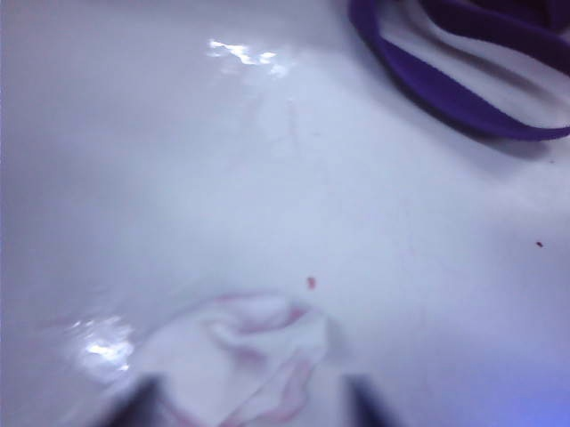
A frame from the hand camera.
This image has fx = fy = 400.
- For this image, determine the depth of the spot at pixel (134, 365). [mm]
- 170mm
- Is distance camera to the spot at pixel (427, 190) smaller than 100mm? Write 1 for yes and 0 for no.
- 0
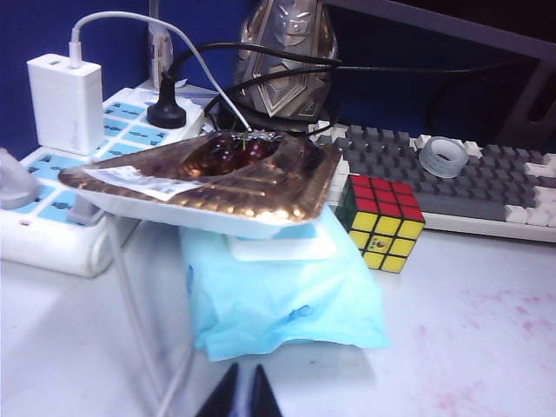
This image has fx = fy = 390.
- For this image, determine the depth of the spot at pixel (494, 175). [mm]
- 440mm
- Is distance camera to the spot at pixel (460, 68) smaller than 230mm? Write 1 for yes and 0 for no.
- 0
